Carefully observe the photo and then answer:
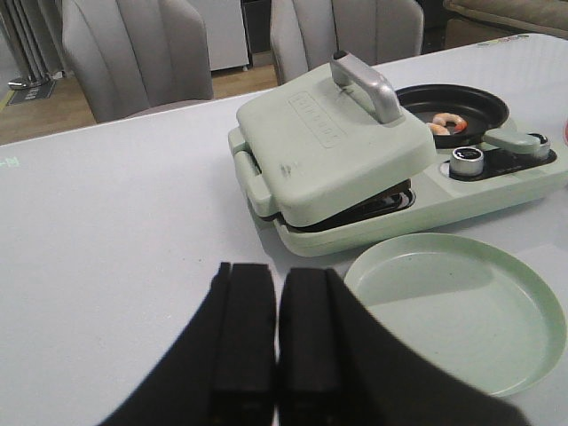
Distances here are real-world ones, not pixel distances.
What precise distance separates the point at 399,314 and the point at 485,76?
63.9 cm

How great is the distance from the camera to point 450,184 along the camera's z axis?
46.7cm

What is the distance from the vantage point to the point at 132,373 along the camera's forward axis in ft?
1.25

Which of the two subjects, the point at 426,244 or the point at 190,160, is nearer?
the point at 426,244

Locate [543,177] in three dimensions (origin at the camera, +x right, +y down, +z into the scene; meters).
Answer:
(0.274, -0.016, 0.465)

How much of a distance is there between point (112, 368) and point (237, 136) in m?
0.30

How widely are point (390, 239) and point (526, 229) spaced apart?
15.9 cm

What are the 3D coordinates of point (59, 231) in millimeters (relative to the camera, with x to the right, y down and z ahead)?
(-293, 49, 569)

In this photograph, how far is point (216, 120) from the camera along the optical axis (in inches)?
32.10

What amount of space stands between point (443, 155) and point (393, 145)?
135 millimetres

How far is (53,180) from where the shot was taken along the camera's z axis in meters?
0.68

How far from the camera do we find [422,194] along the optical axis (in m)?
0.46

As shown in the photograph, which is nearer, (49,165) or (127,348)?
(127,348)

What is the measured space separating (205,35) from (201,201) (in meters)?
1.17

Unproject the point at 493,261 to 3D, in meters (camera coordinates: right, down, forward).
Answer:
(0.205, 0.067, 0.431)

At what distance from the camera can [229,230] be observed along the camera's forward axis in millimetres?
536

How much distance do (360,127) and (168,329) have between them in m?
0.28

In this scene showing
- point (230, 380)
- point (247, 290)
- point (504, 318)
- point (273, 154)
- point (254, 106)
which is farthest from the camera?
point (254, 106)

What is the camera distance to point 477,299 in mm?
404

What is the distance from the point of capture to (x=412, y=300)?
0.41 metres

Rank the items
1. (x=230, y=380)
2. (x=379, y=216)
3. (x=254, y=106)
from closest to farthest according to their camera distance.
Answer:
(x=230, y=380) → (x=379, y=216) → (x=254, y=106)

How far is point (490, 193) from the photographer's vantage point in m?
0.46

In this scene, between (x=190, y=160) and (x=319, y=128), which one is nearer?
(x=319, y=128)
